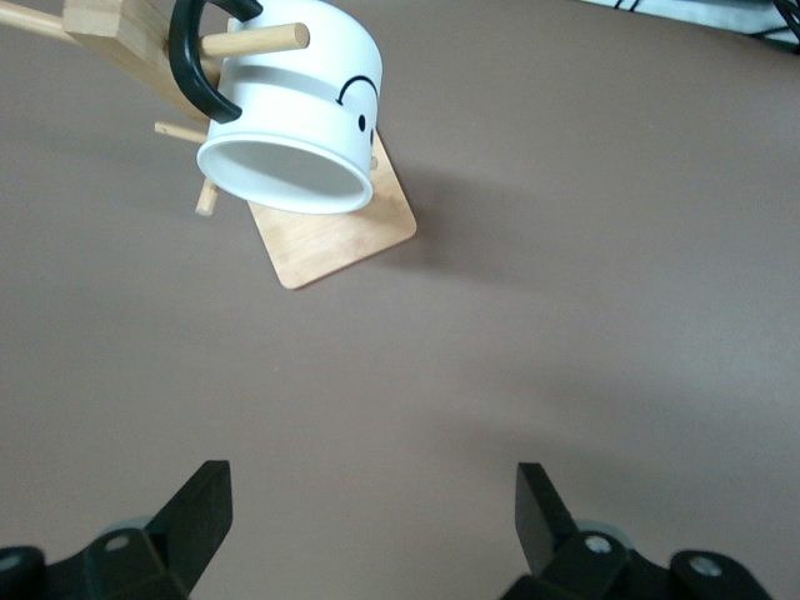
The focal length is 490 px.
Q: need to line the fingers up with the mug, which way, left or right?
A. right
B. left
A: B
Q: which way in the cam pic up or down so the jaws face the mug
A. down
B. up
A: B
